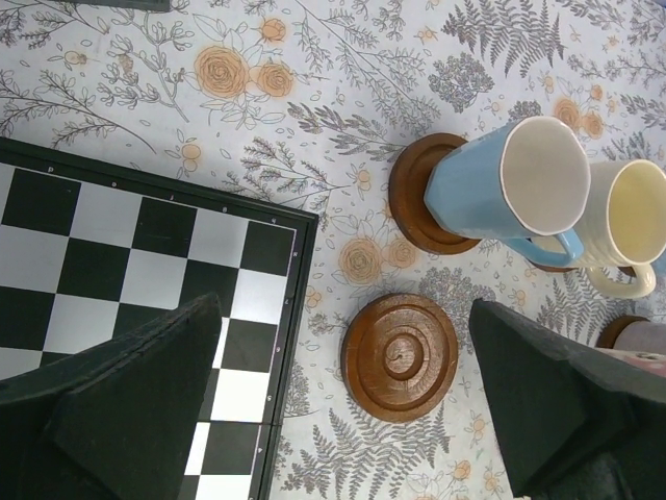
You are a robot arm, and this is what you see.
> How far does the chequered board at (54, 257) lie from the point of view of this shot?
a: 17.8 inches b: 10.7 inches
b
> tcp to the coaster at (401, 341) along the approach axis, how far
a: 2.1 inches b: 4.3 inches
b
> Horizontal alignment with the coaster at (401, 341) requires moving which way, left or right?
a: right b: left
a
